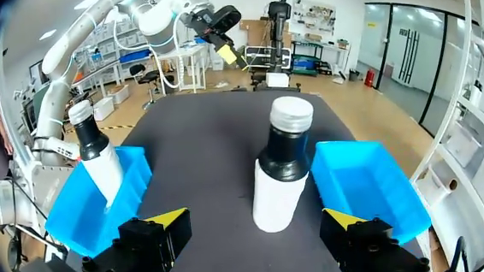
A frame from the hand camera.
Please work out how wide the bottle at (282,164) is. Best guess: 5.9 centimetres.
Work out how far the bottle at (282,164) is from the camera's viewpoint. Roughly 18.6 centimetres.
